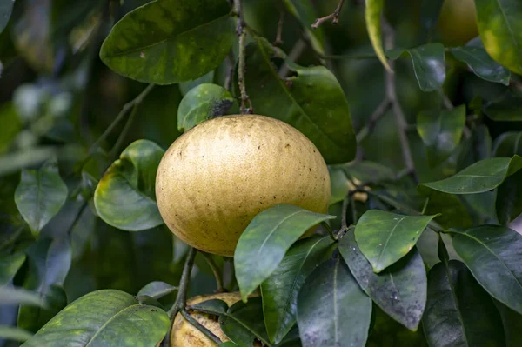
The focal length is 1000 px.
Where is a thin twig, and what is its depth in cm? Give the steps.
Pixel: (396, 102)
Endpoints: (384, 18), (415, 178)
Size in pixels = √((415 - 384)² + (178 - 18)²) = 163 px
True size ≈ 18.6 cm
Distance = focal length × true size / size in pixels = 1000 × 18.6 / 163 = 114.1 cm
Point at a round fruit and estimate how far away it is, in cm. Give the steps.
Pixel: (236, 177)
Endpoints: (157, 202), (319, 153)
Size in pixels = √((319 - 157)² + (202 - 153)²) = 169 px
True size ≈ 11.7 cm
Distance = focal length × true size / size in pixels = 1000 × 11.7 / 169 = 69.2 cm
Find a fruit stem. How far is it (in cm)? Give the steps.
Pixel: (214, 271)
Endpoints: (206, 253), (223, 290)
Size in pixels = √((223 - 206)² + (290 - 253)²) = 41 px
True size ≈ 3.4 cm
Distance = focal length × true size / size in pixels = 1000 × 3.4 / 41 = 82.9 cm
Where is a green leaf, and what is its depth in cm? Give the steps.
Pixel: (302, 101)
Endpoints: (246, 51), (355, 149)
Size in pixels = √((355 - 246)² + (149 - 51)²) = 147 px
True size ≈ 11.8 cm
Distance = focal length × true size / size in pixels = 1000 × 11.8 / 147 = 80.3 cm
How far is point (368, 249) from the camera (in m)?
0.647
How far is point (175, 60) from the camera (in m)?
0.787
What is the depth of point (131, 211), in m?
0.804
